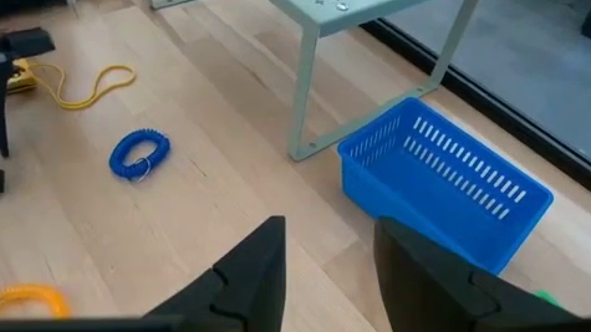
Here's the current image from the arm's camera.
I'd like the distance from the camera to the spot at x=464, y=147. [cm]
about 37.1 cm

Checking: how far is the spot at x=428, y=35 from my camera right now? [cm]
about 55.0 cm

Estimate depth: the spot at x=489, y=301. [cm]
about 6.3 cm

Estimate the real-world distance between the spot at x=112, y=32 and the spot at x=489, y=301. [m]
about 0.531 m

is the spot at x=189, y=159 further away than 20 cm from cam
yes

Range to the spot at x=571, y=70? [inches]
about 85.8 in

